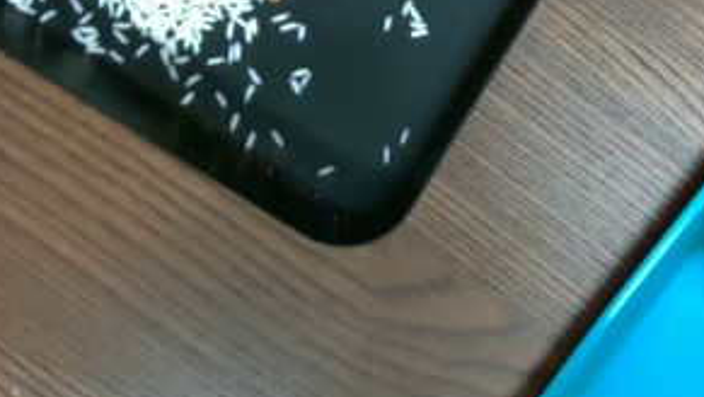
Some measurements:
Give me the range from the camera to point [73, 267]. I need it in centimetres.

Around 31.3cm

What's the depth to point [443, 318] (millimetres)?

Around 295mm

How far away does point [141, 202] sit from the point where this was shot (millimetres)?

Around 309mm

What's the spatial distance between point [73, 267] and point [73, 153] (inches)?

Around 1.7in

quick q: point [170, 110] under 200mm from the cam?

No

